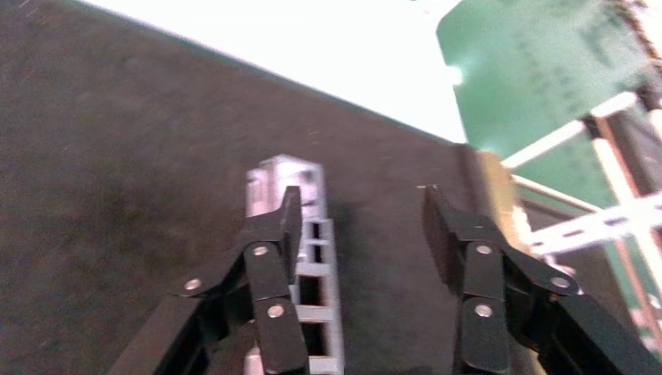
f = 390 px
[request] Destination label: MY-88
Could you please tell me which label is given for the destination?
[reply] MY-88
[request] which is deeper the spot at pixel <65, 164> or the spot at pixel <176, 170>
[reply] The spot at pixel <176, 170> is further.
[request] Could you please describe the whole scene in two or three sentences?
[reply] Two black gripper fingers with visible screws reach in from the bottom of the view over a dark, mottled surface. A pale, ladder-like object with rectangular openings lies by the left finger, and a bright white area fills part of the top. On the right, there is a green surface along with a blurry framework of pale and brownish bars.
[request] Is the spot at pixel <5, 134> in front of the spot at pixel <354, 266>, as seen from the camera?
[reply] yep
[request] I'd like the distance from the camera to the spot at pixel <181, 158>. (in cm)
[reply] Roughly 21.3 centimeters.
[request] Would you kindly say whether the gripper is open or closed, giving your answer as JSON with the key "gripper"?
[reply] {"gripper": "open"}
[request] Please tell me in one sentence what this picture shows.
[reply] It shows a black two-fingered gripper above a dark surface, with a pale slotted object near its left finger and a blurry frame of bars on the right.
